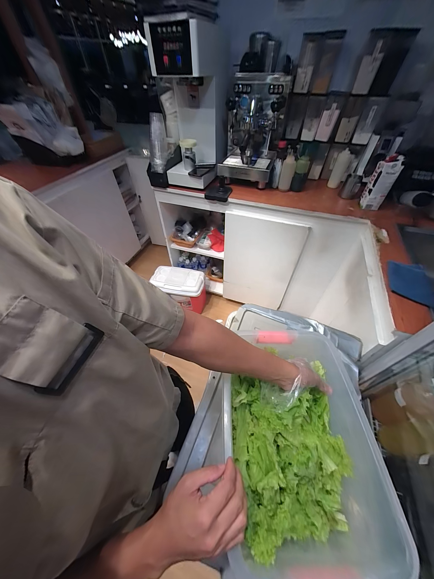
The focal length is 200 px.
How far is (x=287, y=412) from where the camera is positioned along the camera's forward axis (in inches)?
15.50

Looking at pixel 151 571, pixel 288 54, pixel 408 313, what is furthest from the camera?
pixel 288 54

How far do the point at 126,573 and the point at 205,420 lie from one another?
304mm

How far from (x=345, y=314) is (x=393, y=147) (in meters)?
0.853

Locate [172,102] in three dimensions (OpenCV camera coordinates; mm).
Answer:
(-224, -946, 1014)

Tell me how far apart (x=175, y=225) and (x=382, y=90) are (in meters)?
1.234

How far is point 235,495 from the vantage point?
275 millimetres

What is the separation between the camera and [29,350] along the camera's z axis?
0.494 feet

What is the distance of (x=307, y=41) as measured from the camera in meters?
0.817

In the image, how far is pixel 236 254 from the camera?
1.331 meters

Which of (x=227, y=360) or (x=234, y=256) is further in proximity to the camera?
(x=234, y=256)

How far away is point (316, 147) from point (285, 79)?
34.5cm

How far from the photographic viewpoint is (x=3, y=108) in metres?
1.173

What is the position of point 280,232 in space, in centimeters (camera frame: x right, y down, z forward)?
(33.8, -30.7, 107.0)

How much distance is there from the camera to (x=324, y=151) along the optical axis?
3.568 feet

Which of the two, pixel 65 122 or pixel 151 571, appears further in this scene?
pixel 65 122

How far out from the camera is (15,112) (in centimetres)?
117.2

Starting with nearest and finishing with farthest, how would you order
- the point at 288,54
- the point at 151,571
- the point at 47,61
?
1. the point at 151,571
2. the point at 288,54
3. the point at 47,61

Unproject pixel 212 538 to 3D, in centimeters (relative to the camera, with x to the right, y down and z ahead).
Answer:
(-0.5, 30.0, 24.1)

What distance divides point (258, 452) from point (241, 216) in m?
1.019

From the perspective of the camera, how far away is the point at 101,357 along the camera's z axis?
0.673 feet

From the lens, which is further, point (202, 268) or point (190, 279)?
point (202, 268)

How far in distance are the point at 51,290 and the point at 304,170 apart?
116.5cm
